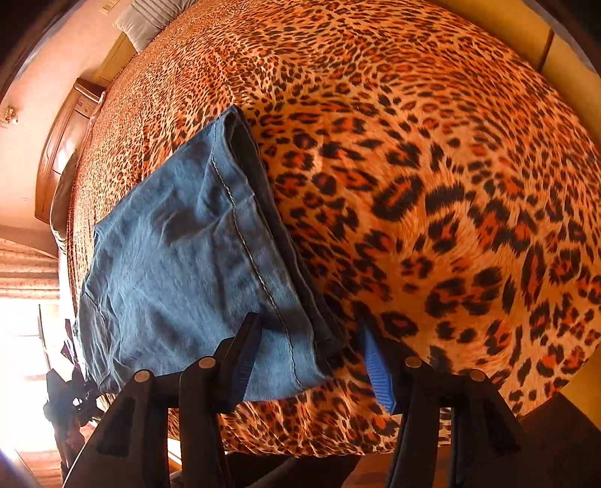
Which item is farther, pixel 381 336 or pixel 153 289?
pixel 153 289

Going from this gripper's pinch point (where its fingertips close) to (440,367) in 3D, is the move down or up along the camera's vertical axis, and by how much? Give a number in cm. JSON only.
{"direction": "down", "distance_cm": 2.5}

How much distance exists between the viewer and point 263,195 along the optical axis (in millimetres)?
138

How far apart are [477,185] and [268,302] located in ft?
0.447

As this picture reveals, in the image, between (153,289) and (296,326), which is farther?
(153,289)

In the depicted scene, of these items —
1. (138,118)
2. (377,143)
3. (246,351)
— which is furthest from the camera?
(138,118)

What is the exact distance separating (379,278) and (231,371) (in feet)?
0.284

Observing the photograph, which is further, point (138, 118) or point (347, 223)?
point (138, 118)

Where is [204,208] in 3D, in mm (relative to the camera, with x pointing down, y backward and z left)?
(-35, -151, 72)

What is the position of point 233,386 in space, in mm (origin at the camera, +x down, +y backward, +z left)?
(45, -68, 25)

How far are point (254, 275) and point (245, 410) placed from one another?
115 mm

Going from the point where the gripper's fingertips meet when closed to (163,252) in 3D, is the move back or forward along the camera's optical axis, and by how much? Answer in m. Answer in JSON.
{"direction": "forward", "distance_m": 0.032}

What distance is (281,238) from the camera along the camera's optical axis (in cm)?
13.1

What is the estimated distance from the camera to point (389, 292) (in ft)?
0.385

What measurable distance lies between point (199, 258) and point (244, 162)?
0.073 m

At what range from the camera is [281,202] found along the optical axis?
0.144 meters

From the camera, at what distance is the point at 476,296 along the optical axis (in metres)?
0.097

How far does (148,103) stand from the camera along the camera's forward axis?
0.914 feet

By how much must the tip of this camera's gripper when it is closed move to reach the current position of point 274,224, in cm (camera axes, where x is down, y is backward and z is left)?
(-5.6, -0.4, 1.9)

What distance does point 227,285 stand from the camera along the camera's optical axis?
0.134 metres

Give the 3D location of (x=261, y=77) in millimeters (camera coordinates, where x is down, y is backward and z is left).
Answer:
(-171, -167, 42)

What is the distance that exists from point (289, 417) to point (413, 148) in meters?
0.194

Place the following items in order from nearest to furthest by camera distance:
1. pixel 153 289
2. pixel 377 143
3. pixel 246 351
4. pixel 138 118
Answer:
pixel 246 351 < pixel 377 143 < pixel 153 289 < pixel 138 118

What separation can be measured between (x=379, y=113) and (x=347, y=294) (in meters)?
0.118

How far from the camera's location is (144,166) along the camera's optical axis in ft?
0.765

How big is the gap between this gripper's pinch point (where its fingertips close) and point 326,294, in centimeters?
1.9

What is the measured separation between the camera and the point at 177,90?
0.756ft
